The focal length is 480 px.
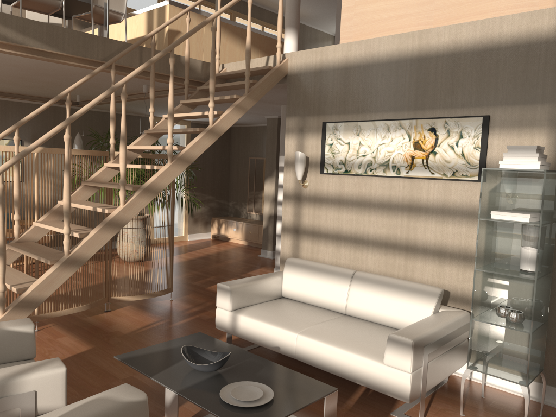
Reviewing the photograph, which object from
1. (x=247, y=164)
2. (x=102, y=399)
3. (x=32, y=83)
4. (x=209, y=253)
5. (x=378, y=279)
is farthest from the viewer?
(x=247, y=164)

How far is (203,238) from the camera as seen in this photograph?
10009 mm

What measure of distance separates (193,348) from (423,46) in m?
2.89

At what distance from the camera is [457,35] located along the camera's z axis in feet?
12.1

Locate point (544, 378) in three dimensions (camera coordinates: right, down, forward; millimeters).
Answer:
(1719, 1093, 3102)

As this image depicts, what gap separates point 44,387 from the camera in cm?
220

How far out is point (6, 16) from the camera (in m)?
3.89

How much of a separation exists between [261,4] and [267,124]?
388 centimetres

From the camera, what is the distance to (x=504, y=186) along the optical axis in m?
3.23

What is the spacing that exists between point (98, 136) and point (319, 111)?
420cm

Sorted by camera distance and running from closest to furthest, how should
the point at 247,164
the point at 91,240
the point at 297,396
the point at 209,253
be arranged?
1. the point at 297,396
2. the point at 91,240
3. the point at 209,253
4. the point at 247,164

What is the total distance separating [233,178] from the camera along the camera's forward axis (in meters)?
10.4

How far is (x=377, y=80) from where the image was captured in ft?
13.7

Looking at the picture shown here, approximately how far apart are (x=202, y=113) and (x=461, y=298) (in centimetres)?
274

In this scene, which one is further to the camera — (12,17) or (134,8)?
(134,8)

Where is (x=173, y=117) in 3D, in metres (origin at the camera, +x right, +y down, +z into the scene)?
(-0.85, -0.74, 3.90)

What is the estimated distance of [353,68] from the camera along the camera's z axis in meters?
4.32

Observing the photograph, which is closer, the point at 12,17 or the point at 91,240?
the point at 91,240

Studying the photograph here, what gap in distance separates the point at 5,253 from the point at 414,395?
269 cm

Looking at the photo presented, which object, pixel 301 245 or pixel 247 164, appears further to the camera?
pixel 247 164

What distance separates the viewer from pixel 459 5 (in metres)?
3.86

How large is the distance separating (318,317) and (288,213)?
4.68 ft

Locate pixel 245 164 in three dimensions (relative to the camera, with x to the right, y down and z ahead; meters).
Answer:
(-0.68, -0.93, 10.10)
